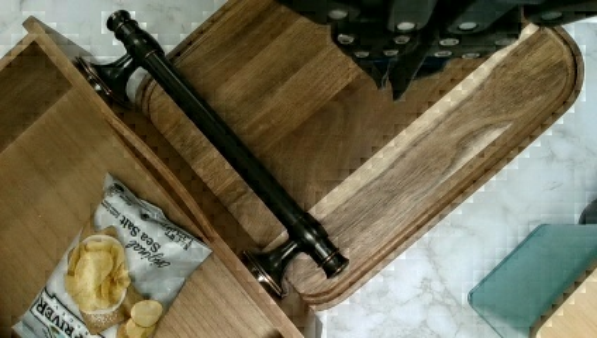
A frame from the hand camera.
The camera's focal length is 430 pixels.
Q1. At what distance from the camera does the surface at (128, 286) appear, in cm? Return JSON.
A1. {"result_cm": 38.4}

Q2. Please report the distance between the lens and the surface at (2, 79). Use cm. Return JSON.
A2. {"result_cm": 37.9}

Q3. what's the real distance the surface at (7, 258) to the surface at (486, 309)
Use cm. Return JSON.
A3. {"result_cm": 46.0}

